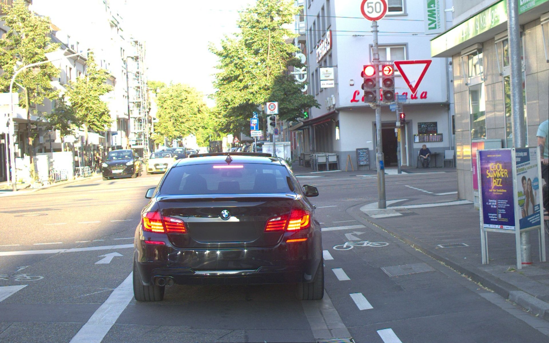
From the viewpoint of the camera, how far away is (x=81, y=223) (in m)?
20.5

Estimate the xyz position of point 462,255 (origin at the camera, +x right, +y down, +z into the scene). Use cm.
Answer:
(233, 107, 1206)

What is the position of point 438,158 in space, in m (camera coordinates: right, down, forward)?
(8.50, -0.46, 50.10)

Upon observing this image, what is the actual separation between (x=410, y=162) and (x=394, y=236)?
1467 inches

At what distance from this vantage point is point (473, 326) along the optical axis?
7940 millimetres

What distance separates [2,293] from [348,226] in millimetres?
8066

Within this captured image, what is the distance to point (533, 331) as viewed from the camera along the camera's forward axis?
7.50m

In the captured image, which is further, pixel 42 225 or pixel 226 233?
pixel 42 225

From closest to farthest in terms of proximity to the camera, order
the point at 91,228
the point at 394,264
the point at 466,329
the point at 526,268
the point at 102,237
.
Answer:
the point at 466,329
the point at 526,268
the point at 394,264
the point at 102,237
the point at 91,228

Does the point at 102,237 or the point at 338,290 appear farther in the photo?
the point at 102,237

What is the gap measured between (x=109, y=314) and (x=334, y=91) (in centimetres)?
4877

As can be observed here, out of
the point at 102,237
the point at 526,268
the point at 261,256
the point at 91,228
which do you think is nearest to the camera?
the point at 261,256

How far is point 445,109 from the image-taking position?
1977 inches

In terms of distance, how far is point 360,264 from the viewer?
40.8ft

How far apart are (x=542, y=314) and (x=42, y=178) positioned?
4417 centimetres

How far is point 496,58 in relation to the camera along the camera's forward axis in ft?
63.2

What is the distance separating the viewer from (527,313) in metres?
8.21

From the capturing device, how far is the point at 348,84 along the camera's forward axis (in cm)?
5012

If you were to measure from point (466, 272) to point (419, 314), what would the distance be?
2.31 meters

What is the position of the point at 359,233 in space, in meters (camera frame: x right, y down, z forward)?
(1.47, 1.09, 16.58)

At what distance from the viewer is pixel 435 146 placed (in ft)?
163

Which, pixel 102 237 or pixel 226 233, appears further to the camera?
pixel 102 237

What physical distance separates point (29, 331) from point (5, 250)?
7.32 m
